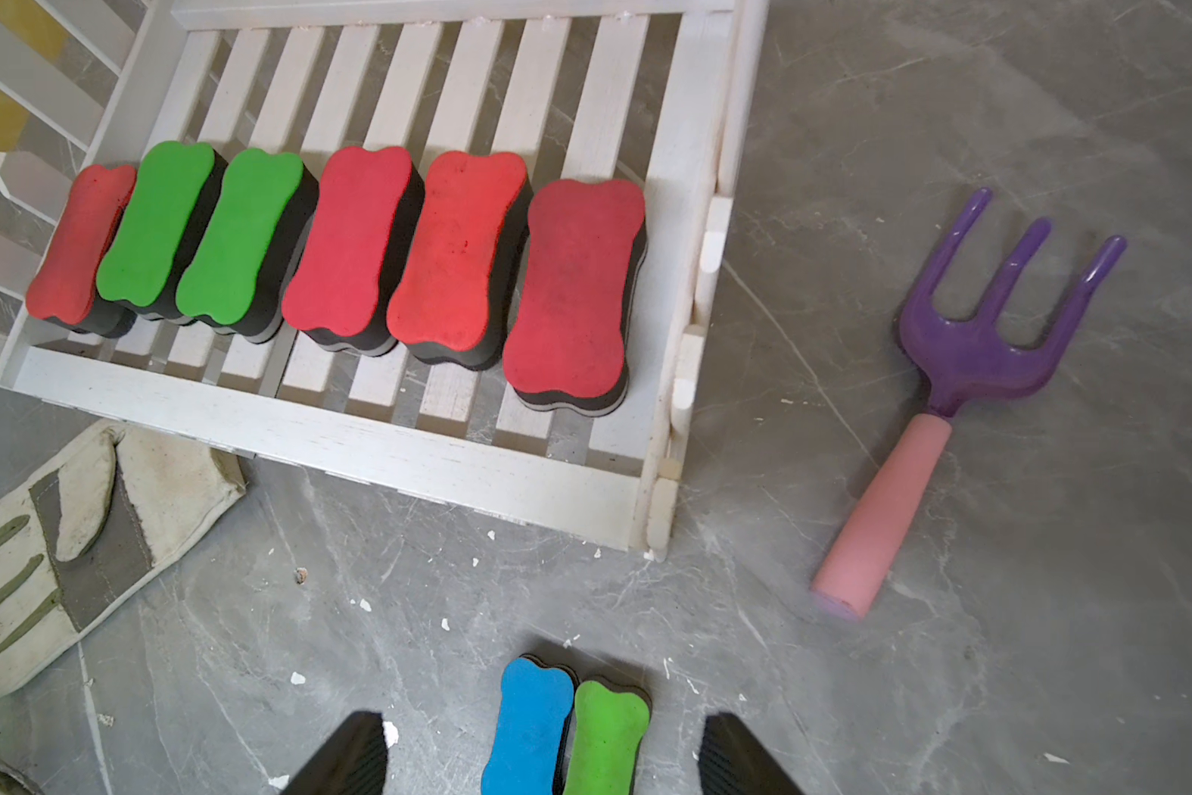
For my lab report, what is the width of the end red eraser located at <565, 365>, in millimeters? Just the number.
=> 34
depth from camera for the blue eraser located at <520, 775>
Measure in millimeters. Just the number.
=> 260
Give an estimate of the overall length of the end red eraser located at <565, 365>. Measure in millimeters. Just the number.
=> 70
